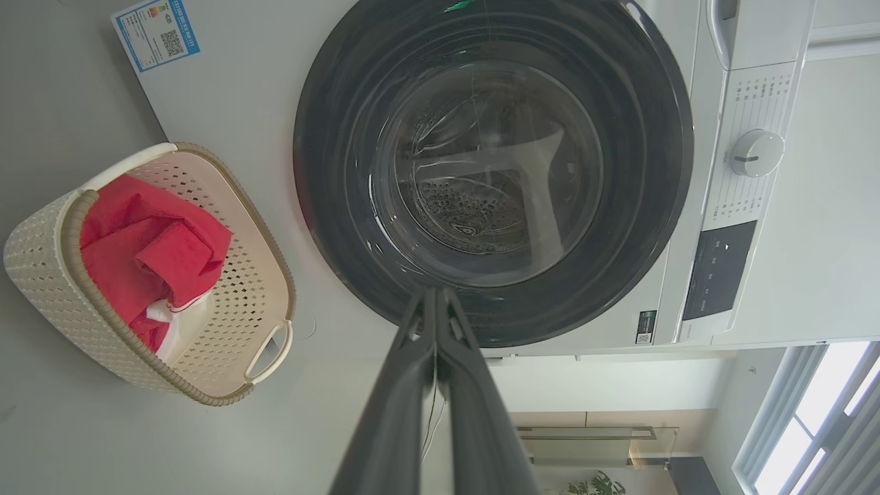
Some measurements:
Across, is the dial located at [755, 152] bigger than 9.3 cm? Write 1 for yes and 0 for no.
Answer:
0
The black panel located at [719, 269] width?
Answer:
6 cm
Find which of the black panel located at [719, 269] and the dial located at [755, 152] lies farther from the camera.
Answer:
the black panel
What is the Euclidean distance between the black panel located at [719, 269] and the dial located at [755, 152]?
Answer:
15 cm
